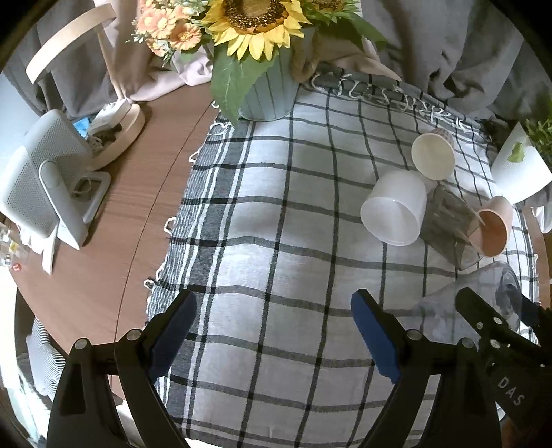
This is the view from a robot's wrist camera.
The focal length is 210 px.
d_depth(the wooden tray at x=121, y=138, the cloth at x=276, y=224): 52 mm
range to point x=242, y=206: 242 mm
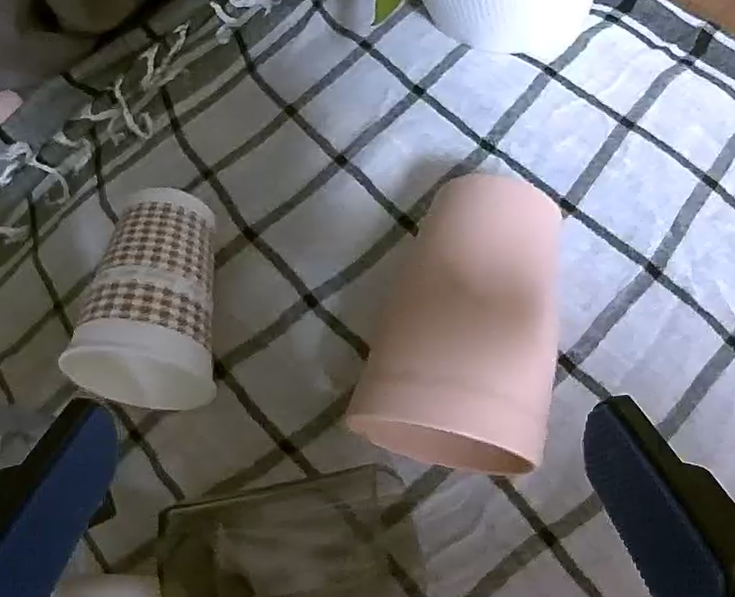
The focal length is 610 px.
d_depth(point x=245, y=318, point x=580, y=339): 42 mm
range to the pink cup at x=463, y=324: 205 mm
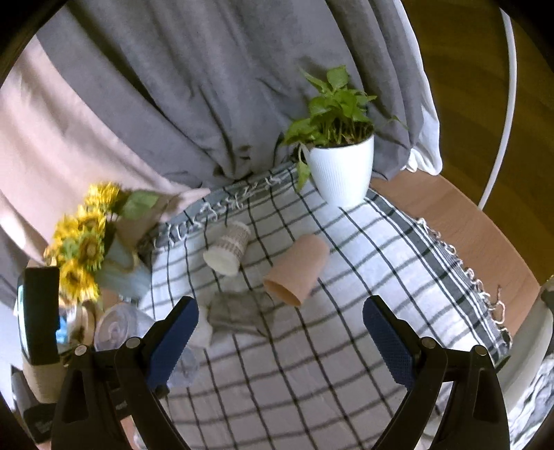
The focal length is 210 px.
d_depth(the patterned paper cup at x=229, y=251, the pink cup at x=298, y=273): 68 mm
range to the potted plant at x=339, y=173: 353 mm
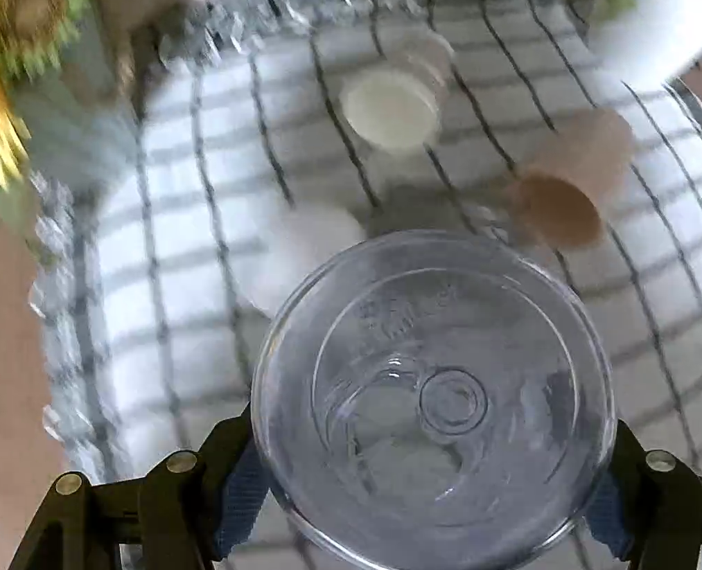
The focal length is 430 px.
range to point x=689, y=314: 262 mm
